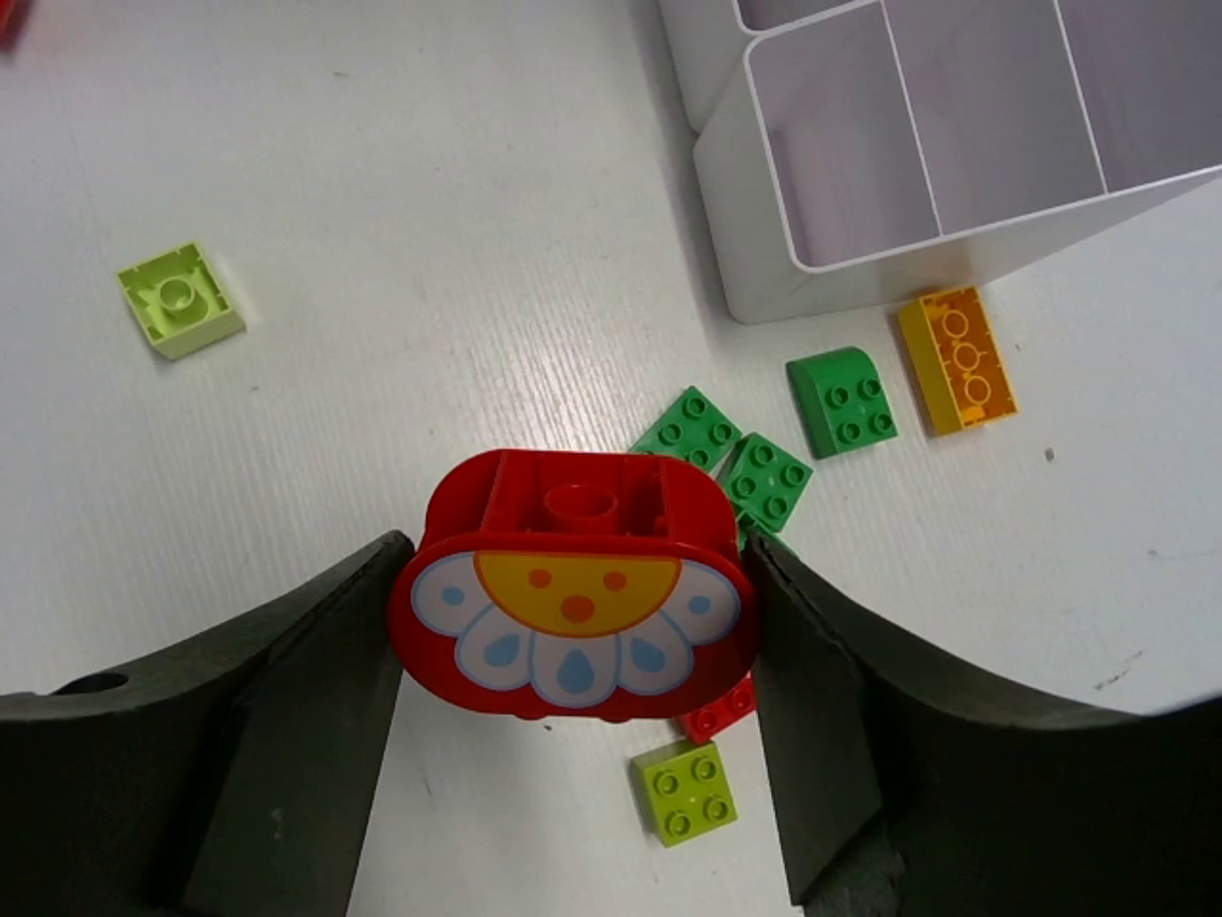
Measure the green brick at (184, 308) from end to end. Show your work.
Physical size ≈ 3.6 cm
Endpoints: (161, 256), (201, 346)
Size in the image = √((201 − 161)² + (346 − 256)²) = 98 px
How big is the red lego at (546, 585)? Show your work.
Physical size ≈ 5.8 cm
Endpoints: (398, 581), (753, 592)
Size in the image = √((753 − 398)² + (592 − 581)²) = 355 px
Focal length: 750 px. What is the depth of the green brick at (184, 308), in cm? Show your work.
Depth = focal length × physical size ÷ size in the image = 750 × 3.6 ÷ 98 = 27.6 cm
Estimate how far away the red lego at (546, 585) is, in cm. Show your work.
Depth = focal length × physical size ÷ size in the image = 750 × 5.8 ÷ 355 = 12.3 cm
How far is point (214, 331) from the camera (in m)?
0.288
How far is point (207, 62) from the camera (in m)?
0.314
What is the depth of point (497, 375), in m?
0.320
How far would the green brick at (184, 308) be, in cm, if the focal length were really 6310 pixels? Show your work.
Depth = focal length × physical size ÷ size in the image = 6310 × 3.6 ÷ 98 = 231.8 cm
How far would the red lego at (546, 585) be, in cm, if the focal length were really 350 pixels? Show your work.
Depth = focal length × physical size ÷ size in the image = 350 × 5.8 ÷ 355 = 5.7 cm
